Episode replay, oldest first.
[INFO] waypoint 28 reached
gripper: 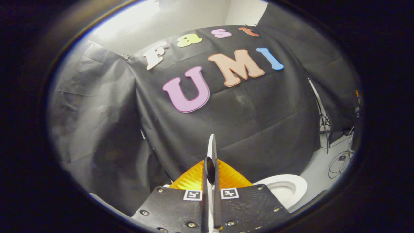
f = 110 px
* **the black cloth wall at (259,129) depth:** 64cm.
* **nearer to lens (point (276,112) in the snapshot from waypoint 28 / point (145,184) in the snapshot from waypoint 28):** Point (145,184) in the snapshot from waypoint 28.
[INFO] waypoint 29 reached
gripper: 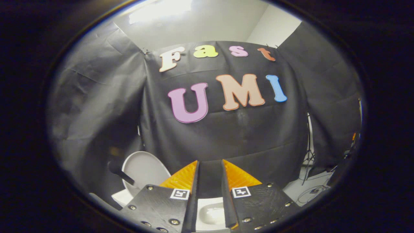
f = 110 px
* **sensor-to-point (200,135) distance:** 74cm.
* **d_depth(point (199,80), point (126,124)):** 25cm.
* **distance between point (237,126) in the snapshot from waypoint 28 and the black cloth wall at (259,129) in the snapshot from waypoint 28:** 15cm.
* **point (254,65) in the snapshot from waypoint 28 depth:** 66cm.
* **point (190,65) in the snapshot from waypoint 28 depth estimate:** 69cm.
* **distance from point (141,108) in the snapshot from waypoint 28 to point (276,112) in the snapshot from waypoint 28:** 96cm.
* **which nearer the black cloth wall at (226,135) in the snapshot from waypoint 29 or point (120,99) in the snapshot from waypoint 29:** Point (120,99) in the snapshot from waypoint 29.
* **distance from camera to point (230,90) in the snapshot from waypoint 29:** 77cm.
